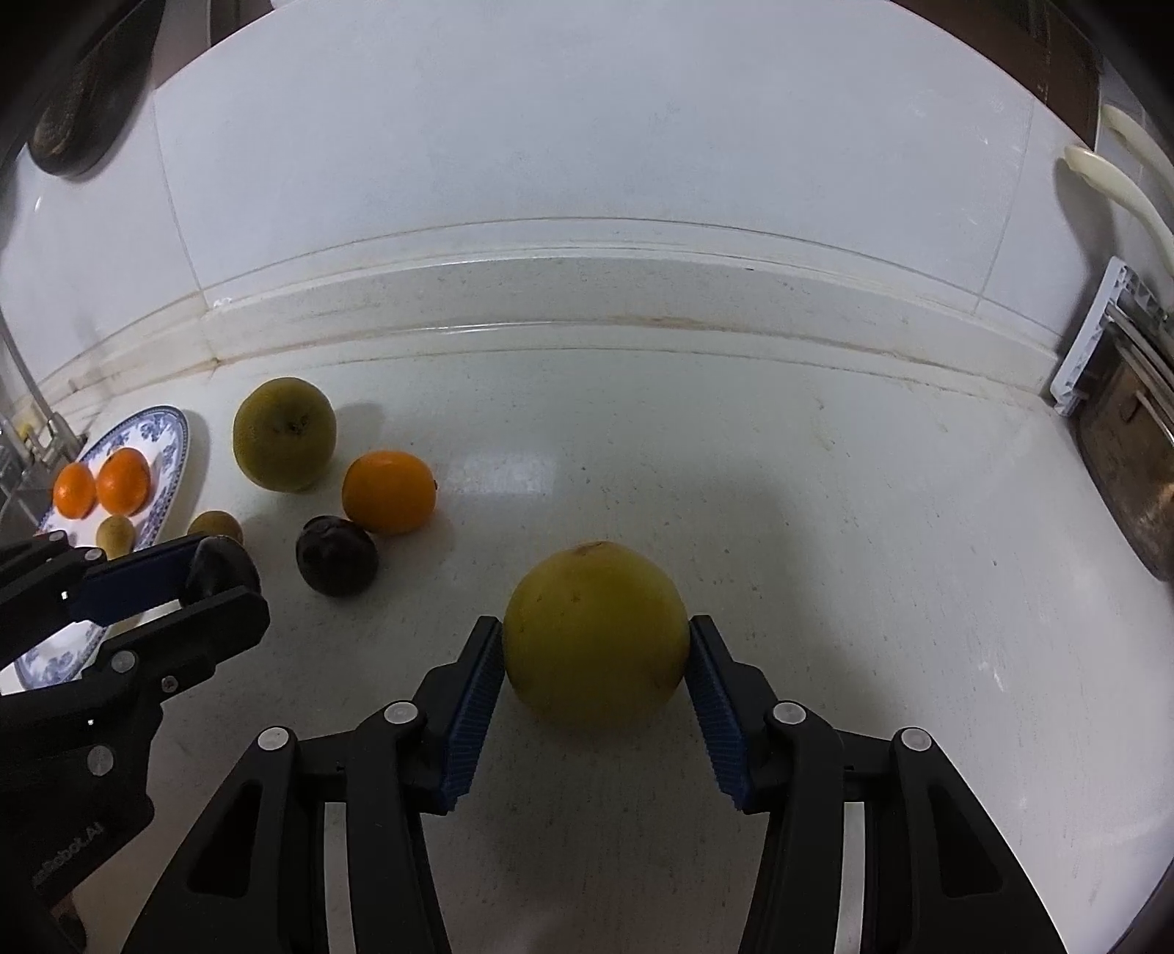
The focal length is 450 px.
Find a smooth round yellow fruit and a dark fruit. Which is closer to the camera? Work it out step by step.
Smooth round yellow fruit: pixel (596, 624), depth ≈ 9.3 cm
Dark fruit: pixel (336, 551), depth ≈ 13.0 cm
Compare the depths: 9.3 < 13.0
Closer to the camera: smooth round yellow fruit
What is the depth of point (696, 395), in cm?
21.2
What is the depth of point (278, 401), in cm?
14.6
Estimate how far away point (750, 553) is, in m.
0.156
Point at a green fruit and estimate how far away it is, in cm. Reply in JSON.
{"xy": [283, 428], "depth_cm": 14.6}
